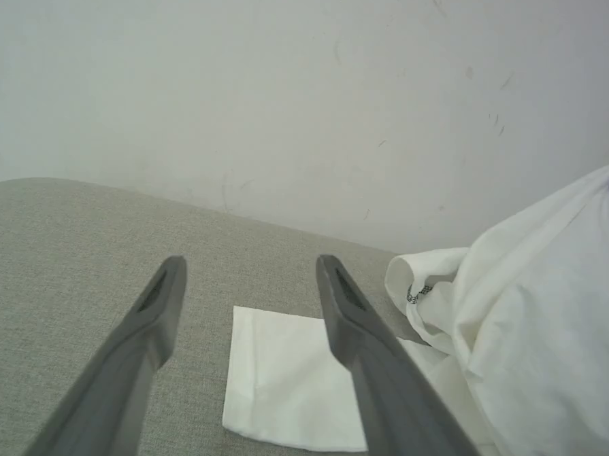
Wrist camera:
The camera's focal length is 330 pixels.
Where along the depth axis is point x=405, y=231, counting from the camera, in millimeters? 671 mm.
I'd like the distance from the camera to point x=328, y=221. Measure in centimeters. 64.5 cm.
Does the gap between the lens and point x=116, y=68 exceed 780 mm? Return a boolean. False
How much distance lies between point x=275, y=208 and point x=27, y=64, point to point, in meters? 0.464 m.
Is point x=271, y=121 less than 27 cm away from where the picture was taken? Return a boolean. False
